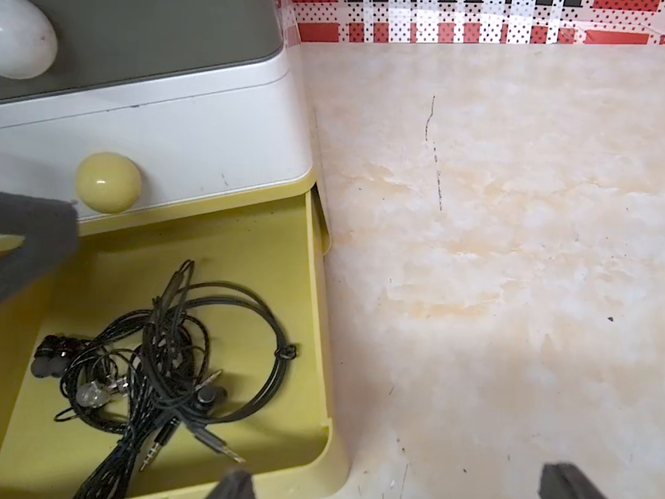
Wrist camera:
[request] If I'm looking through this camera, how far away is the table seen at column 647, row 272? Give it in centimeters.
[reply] 27.8 cm
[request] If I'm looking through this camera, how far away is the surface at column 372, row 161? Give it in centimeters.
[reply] 38.6 cm
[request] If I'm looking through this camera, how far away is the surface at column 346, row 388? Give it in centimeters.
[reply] 26.9 cm
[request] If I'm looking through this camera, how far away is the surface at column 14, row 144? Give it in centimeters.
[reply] 24.0 cm
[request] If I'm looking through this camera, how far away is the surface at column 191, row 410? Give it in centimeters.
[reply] 25.9 cm
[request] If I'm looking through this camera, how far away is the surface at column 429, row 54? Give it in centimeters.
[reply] 48.0 cm
